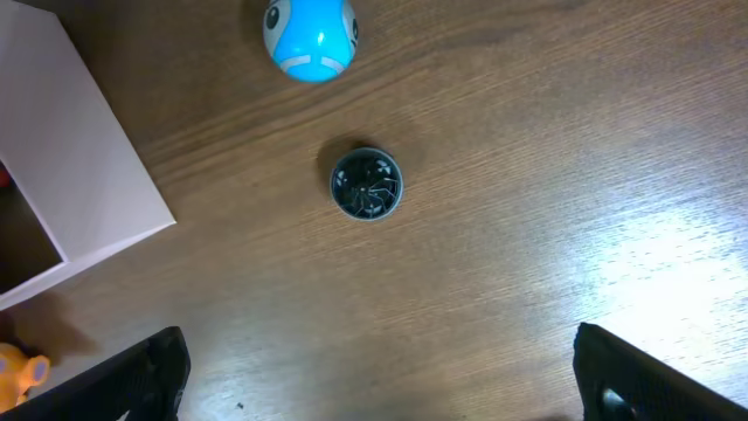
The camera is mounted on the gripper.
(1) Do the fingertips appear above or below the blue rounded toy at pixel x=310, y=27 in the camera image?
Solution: Below.
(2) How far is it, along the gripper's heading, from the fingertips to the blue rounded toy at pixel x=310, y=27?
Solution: 17.2 centimetres.
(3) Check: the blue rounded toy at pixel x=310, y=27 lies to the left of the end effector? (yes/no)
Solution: Yes.
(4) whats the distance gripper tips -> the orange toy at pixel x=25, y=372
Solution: 44.4 centimetres.
